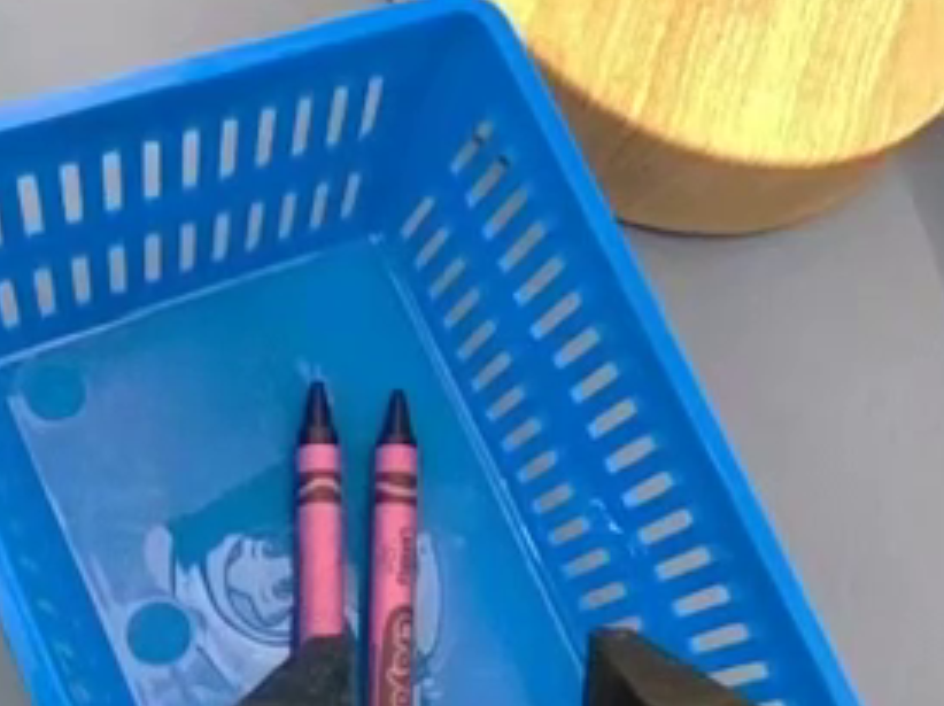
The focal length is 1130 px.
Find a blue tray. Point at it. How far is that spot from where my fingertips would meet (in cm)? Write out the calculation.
Where the fingertips would meet: at (462, 699), depth ≈ 10.9 cm
Blue tray: at (291, 342), depth ≈ 22.8 cm
Ahead = object depth − fingertip depth = 22.8 − 10.9 = 11.9 cm
Right of the fingertips ≈ -2.3 cm
Down from the fingertips ≈ -5.2 cm
Straight-line distance = √(ahead² + right² + down²) = √(11.9² + (-2.3)² + (-5.2)²) = 13.2 cm
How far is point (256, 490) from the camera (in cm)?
21.8
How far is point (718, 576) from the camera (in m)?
0.187
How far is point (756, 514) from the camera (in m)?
0.180
